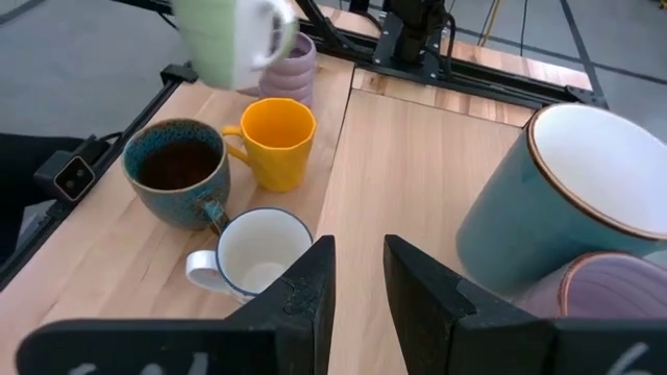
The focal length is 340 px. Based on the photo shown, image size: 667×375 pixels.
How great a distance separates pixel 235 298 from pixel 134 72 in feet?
5.96

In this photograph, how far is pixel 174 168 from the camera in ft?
1.30

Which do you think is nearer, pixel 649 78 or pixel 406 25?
pixel 406 25

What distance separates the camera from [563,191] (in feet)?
0.55

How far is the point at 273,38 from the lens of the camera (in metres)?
0.28

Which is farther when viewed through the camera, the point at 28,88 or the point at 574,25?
the point at 574,25

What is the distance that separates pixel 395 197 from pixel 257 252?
147mm

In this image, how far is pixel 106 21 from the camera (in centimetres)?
198.6

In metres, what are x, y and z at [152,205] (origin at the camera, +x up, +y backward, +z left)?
(-0.016, -0.335, 0.177)

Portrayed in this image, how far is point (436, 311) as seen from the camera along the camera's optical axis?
0.07 meters

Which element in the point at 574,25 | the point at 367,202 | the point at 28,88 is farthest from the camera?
the point at 574,25

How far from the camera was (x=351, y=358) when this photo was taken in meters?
0.22

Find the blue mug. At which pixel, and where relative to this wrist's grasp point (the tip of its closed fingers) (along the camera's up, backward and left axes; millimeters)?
(552, 198), offset (14, -65, -104)

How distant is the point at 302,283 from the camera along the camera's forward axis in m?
0.07

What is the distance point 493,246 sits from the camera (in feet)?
0.76

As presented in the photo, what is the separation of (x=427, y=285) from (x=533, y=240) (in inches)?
6.32

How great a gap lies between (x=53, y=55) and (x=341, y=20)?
5.966ft

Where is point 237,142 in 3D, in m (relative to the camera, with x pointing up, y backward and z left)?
(0.068, -0.483, 0.134)
